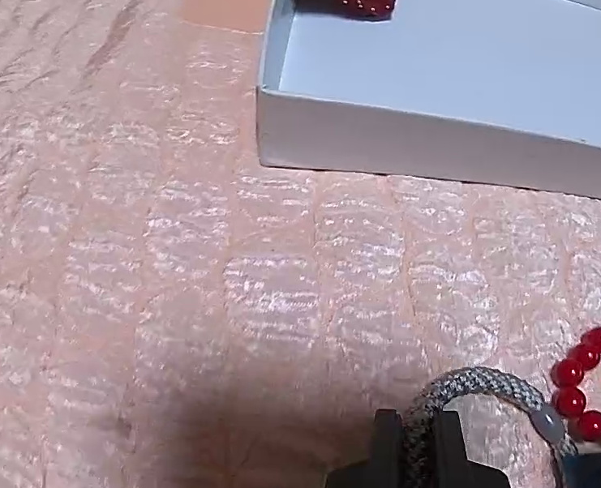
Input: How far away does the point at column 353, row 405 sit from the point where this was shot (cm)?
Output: 12.7
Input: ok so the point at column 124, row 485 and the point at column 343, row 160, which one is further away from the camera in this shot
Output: point at column 343, row 160
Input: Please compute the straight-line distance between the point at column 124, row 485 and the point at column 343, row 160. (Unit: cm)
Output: 12.3
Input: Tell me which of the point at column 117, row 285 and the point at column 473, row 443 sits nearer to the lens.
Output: point at column 473, row 443
